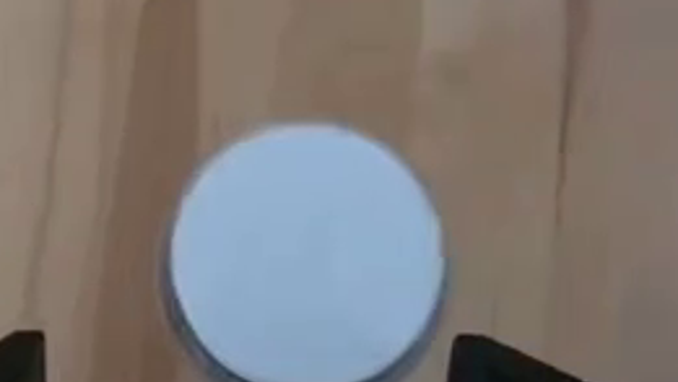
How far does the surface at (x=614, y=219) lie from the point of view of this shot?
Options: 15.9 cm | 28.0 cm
28.0 cm
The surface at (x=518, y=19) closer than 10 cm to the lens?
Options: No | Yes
No
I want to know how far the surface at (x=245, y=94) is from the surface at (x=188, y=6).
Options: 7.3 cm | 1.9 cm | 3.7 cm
3.7 cm
